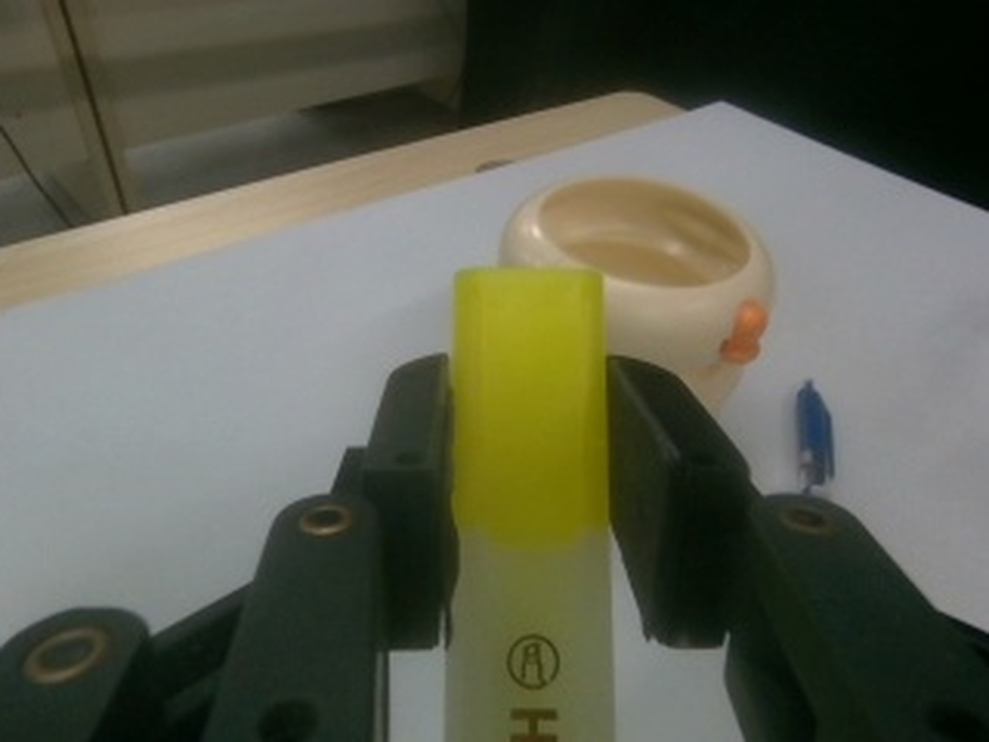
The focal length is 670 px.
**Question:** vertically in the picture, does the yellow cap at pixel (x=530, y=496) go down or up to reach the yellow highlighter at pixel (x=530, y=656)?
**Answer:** down

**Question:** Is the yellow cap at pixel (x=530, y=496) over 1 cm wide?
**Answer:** yes

